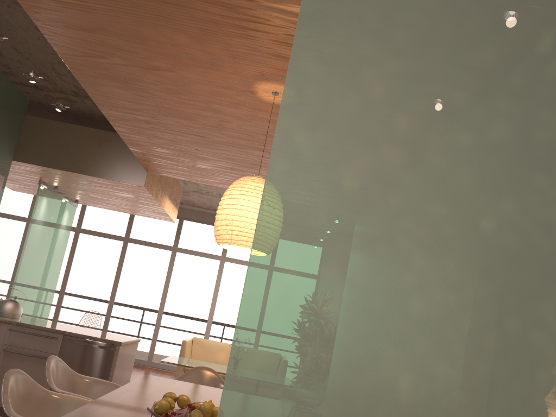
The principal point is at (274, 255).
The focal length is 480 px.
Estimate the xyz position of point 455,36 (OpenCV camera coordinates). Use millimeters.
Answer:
(76, -92, 202)

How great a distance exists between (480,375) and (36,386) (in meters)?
2.98

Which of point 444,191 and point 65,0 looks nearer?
point 444,191

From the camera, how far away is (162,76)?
3.13m

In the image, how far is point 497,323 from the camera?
19 centimetres

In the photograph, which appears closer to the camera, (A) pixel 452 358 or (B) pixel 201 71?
(A) pixel 452 358

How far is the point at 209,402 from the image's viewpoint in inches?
101

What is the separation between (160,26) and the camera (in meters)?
2.56

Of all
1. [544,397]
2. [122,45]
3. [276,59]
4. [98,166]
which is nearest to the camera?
[544,397]

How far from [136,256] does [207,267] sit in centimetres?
150

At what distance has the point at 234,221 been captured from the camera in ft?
9.00

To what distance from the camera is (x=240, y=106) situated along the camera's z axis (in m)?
3.34

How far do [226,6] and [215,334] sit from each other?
316 inches

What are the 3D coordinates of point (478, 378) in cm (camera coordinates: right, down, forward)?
(8, 5, 18)

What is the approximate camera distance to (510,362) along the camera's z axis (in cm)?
18

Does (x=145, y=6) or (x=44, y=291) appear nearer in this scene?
(x=145, y=6)

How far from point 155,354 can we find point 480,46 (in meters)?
10.00

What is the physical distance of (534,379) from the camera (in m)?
0.18

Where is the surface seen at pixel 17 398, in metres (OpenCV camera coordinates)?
(-1.37, 0.76, 2.55)

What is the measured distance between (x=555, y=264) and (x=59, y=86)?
583cm

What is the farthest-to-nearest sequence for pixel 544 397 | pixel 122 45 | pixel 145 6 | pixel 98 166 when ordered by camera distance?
pixel 98 166 → pixel 122 45 → pixel 145 6 → pixel 544 397

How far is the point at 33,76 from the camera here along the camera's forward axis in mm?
3996

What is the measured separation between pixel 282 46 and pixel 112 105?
72.0 inches
